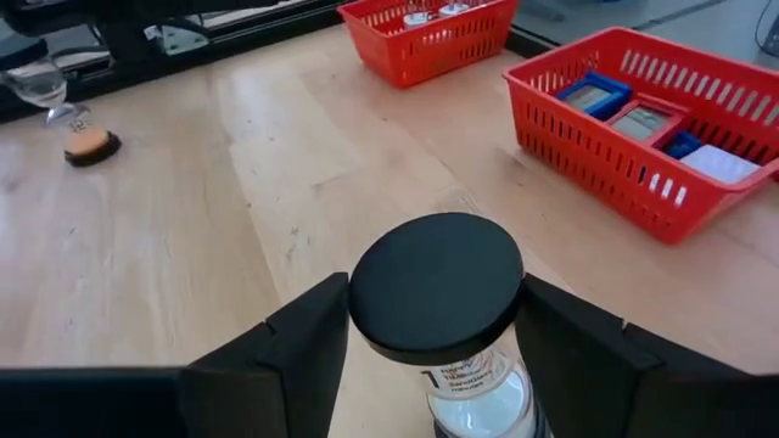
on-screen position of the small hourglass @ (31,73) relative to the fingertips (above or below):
above
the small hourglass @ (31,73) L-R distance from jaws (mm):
left 295
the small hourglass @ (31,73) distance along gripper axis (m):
0.23
